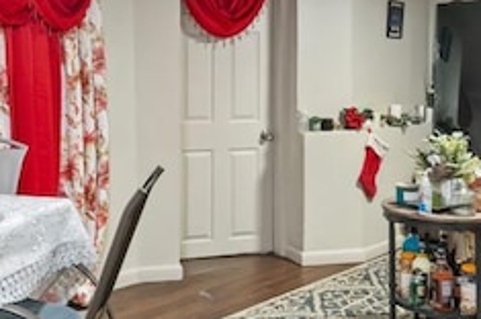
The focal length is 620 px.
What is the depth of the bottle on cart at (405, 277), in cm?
304.9
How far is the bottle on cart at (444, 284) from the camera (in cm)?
291.6
